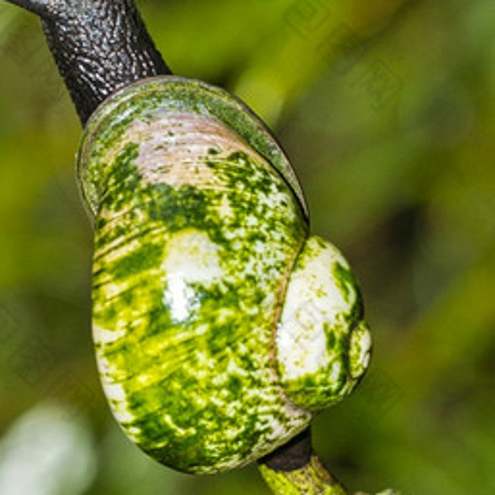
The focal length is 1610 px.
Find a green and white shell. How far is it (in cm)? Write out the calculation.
Position in the image: (210, 282)
Edges: (153, 81), (260, 455)
Size in pixels = sqrt((260 - 153)^2 + (455 - 81)^2) = 389 px
Real size: about 4.2 cm
Depth = focal length * real size / size in pixels = 1610 * 4.2 / 389 = 17.4 cm
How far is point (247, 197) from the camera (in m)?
0.177
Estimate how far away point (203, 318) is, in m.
0.171
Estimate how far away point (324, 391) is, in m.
0.174
